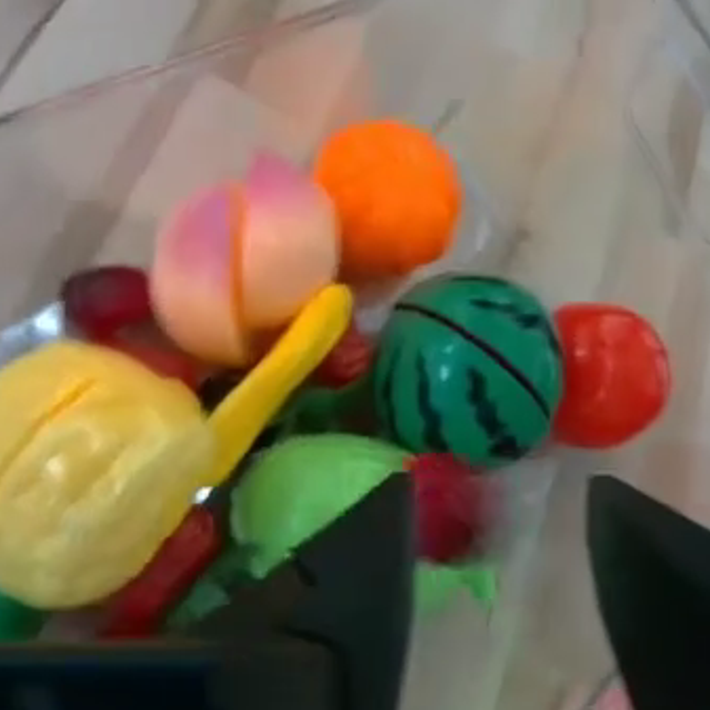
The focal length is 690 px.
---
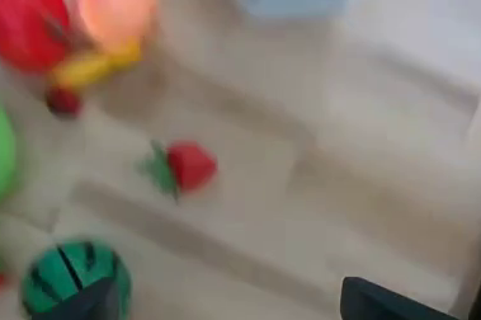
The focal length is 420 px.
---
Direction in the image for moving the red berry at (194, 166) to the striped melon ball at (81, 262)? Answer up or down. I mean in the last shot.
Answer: Down
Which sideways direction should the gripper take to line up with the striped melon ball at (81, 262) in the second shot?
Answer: Left
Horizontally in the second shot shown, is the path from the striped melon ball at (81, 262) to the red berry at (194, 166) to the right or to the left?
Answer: Right
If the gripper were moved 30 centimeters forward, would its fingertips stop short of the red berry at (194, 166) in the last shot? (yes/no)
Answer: No
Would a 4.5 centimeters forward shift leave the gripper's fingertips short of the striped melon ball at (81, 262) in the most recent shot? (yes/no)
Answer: Yes
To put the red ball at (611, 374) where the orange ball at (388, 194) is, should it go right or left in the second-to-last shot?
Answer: Left
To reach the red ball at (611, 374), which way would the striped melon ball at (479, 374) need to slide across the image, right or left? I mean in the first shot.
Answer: Right
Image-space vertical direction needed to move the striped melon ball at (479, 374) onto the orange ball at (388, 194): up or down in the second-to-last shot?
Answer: Up
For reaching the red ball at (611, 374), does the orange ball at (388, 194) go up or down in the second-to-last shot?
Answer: Down
